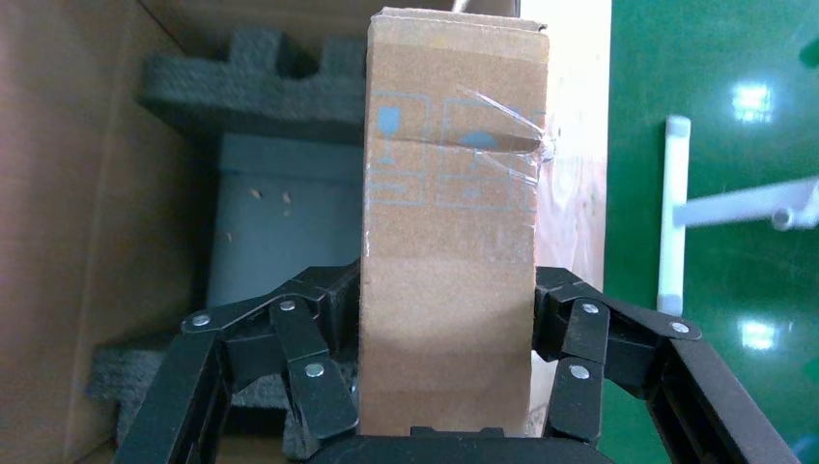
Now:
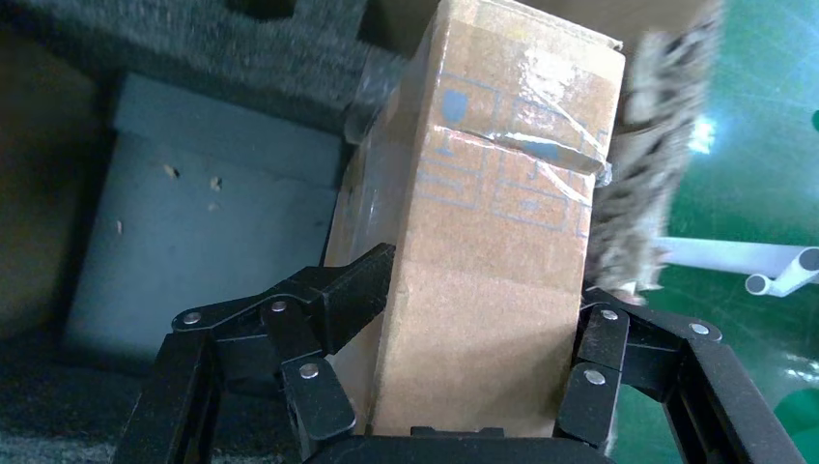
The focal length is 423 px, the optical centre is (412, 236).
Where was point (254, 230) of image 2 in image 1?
[316, 225]
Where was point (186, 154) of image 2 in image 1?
[266, 181]
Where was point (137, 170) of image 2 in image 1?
[237, 197]
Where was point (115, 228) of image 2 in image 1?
[227, 238]
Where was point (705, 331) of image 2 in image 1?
on the gripper
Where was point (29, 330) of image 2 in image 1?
[184, 312]
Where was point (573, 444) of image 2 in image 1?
on the gripper
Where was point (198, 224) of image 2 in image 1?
[279, 227]
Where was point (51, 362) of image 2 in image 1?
hidden
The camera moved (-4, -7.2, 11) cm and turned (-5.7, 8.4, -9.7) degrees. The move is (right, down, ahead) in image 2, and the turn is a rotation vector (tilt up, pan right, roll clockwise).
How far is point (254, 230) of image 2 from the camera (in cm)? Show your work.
Match in image 1: (316, 225)
Lens distortion: small
Corrected for the turn = (316, 225) rotated by (5.7, -8.4, 9.7) degrees = (254, 159)
Parallax in y = 159 − 230 = -71 px
Pixels from centre = 159 − 236 = -77 px
Depth = (focal length × move down − pixels from centre × move ahead) / parallax = (423 × (-7.2) − (-77) × 11) / (-71) = (-3045.6 − (-847)) / (-71) = -2198.6 / (-71) = 31.0 cm
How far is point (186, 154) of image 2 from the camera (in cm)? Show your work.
Match in image 1: (266, 181)
Lens distortion: small
Corrected for the turn = (266, 181) rotated by (5.7, -8.4, 9.7) degrees = (205, 101)
Parallax in y = 101 − 154 = -53 px
Pixels from centre = 101 − 236 = -135 px
Depth = (focal length × move down − pixels from centre × move ahead) / parallax = (423 × (-7.2) − (-135) × 11) / (-53) = (-3045.6 − (-1485)) / (-53) = -1560.6 / (-53) = 29.4 cm
